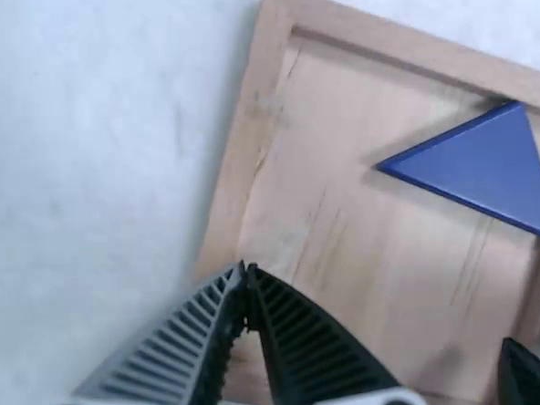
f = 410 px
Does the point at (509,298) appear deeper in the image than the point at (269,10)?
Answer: yes
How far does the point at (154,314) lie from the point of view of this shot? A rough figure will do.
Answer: I'd estimate 128mm.
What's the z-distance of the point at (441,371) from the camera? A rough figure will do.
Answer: It's 139mm away.
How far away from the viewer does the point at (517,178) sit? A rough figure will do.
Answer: Approximately 130mm.
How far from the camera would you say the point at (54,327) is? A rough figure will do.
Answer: 125mm from the camera.
